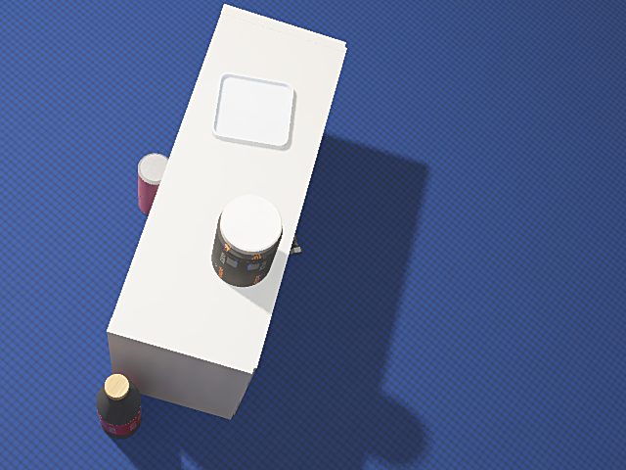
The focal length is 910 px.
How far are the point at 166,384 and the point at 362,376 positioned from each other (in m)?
0.334

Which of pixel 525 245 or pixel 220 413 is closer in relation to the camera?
pixel 220 413

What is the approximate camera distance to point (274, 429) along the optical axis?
139.7cm

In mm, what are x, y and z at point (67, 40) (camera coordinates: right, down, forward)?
(-429, -340, 1588)

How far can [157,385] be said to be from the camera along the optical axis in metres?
1.300

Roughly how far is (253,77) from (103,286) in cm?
42.9

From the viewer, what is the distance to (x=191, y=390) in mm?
1276

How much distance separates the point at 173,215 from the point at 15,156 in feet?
1.499

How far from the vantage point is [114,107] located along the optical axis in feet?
5.102

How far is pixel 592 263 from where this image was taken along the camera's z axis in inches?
63.01

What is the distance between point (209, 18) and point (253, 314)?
0.724 metres

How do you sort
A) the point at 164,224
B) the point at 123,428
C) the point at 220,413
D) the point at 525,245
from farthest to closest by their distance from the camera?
the point at 525,245 > the point at 220,413 > the point at 123,428 > the point at 164,224

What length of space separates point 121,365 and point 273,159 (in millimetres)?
352

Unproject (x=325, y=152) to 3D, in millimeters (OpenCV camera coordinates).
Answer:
(21, -145, 1592)

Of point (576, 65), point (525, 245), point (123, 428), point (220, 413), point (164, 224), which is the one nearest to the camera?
point (164, 224)

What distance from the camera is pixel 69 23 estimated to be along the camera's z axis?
160.2 centimetres

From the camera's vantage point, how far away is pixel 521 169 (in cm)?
164.8

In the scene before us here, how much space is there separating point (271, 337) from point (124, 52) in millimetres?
573

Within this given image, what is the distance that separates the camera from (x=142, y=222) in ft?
4.874

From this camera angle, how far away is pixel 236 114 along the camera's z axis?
1240 millimetres

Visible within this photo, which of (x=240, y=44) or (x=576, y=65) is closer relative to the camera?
(x=240, y=44)

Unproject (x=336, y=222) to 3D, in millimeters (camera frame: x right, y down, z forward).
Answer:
(41, -21, 1545)
